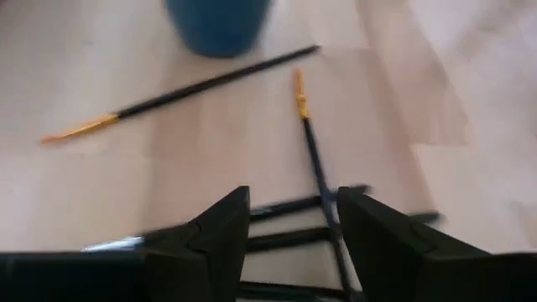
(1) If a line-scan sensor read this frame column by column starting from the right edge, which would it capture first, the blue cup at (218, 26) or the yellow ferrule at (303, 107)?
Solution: The yellow ferrule.
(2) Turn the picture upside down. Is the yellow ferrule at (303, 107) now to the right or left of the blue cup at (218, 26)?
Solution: Left.
